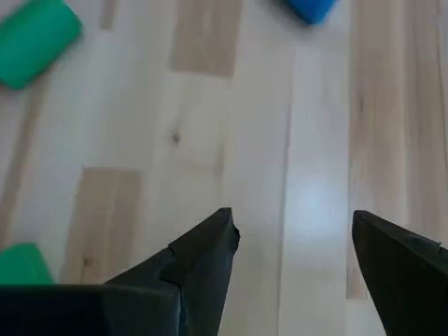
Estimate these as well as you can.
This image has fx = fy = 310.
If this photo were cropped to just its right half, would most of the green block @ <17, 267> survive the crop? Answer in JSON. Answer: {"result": "no"}
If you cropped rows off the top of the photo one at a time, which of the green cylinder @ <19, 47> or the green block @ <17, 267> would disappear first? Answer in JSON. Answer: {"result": "the green cylinder"}
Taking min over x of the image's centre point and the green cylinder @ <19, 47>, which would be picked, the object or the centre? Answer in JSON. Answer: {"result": "the object"}
